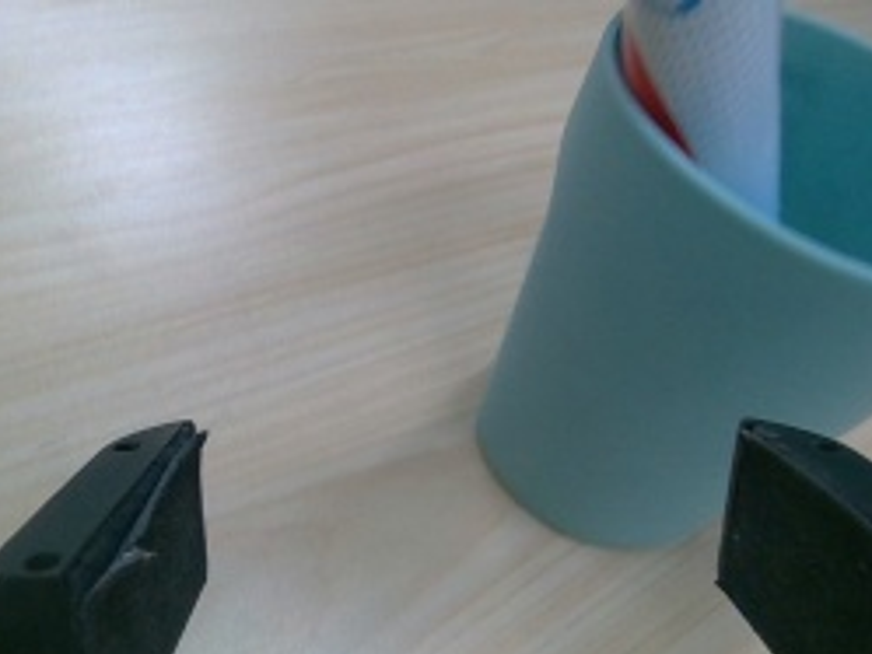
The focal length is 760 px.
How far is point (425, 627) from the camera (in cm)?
17.1
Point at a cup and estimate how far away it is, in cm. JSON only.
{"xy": [772, 295], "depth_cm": 11.6}
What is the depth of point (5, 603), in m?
0.064
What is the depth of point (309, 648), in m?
0.163
